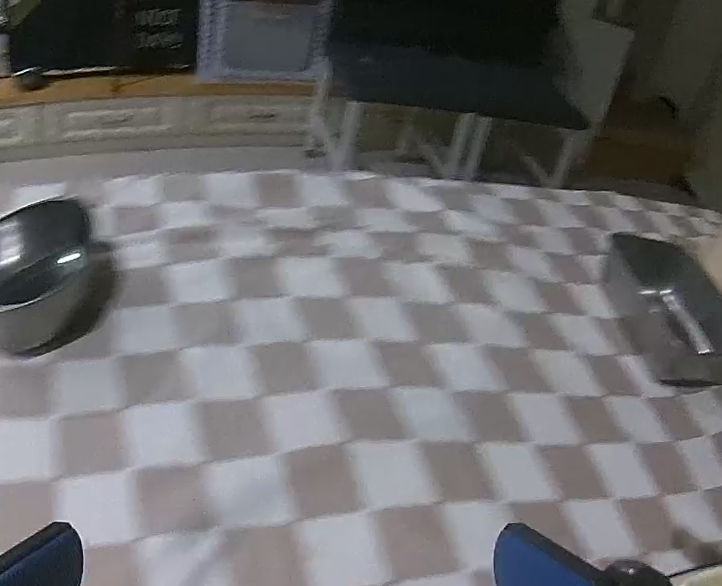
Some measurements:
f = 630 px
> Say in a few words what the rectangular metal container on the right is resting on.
A checked tablecloth
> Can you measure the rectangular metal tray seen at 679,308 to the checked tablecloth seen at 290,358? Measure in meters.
0.351
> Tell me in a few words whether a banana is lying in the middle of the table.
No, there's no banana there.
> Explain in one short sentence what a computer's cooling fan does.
It moves air through the computer to carry heat away from its parts.
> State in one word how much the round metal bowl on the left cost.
Unknown
